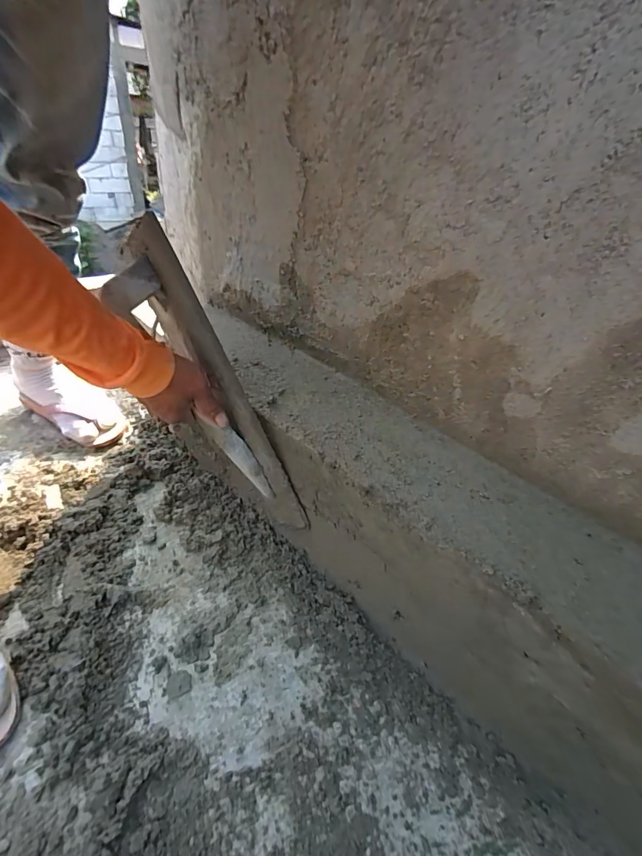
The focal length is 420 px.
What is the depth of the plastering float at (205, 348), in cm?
49.5
